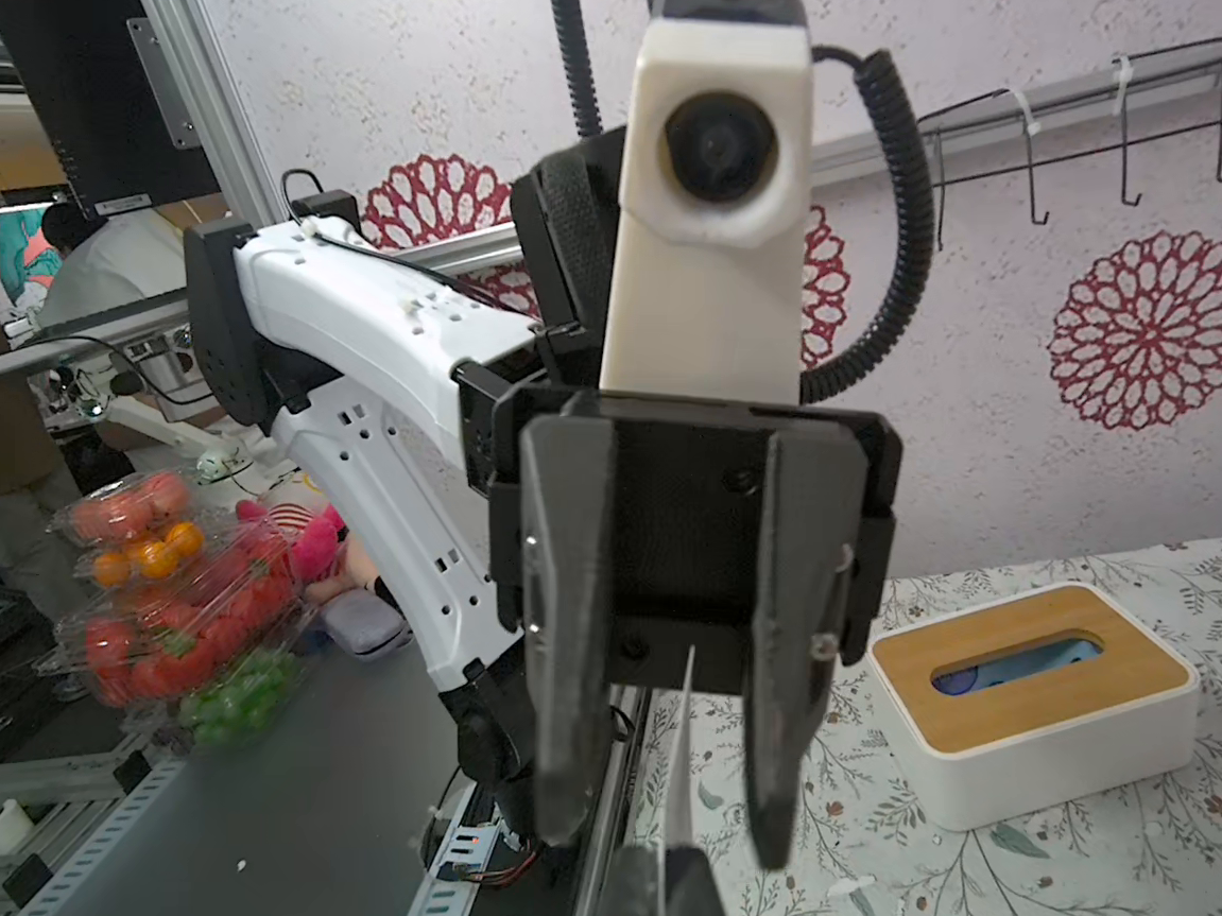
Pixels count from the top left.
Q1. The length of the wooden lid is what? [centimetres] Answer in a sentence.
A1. It's 17.0cm long.

